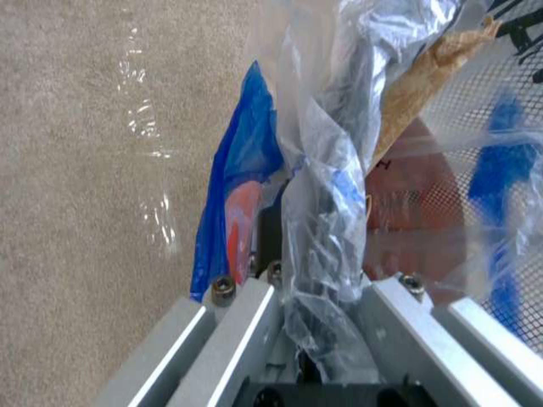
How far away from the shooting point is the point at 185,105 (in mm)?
434

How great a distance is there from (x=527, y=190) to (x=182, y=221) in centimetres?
37.3

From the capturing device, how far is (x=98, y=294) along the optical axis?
341mm

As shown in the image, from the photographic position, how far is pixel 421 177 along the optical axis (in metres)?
0.22

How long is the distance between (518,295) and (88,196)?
441mm

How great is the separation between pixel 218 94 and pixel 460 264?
386 mm

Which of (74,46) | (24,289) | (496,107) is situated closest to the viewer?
(496,107)

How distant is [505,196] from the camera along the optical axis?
18.9cm

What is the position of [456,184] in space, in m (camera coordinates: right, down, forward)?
(0.141, -0.010, 0.209)

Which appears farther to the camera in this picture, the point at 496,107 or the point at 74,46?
the point at 74,46

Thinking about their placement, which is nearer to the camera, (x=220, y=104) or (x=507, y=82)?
(x=507, y=82)

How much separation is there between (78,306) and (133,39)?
11.49 inches

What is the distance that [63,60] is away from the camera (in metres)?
0.37

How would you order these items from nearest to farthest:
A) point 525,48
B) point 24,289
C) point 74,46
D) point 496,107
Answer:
1. point 525,48
2. point 496,107
3. point 24,289
4. point 74,46

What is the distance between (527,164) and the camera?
179 millimetres

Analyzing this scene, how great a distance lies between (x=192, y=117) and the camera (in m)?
0.44

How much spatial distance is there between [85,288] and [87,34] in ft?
0.86

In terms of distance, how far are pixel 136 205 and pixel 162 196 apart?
0.118ft

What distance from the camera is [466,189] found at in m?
0.21

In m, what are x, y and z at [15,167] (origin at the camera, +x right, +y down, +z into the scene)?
(-0.303, -0.031, 0.325)

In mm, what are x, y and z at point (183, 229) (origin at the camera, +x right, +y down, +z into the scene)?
(-127, 29, 403)

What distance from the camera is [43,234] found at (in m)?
0.33

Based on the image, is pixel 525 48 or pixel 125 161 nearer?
pixel 525 48
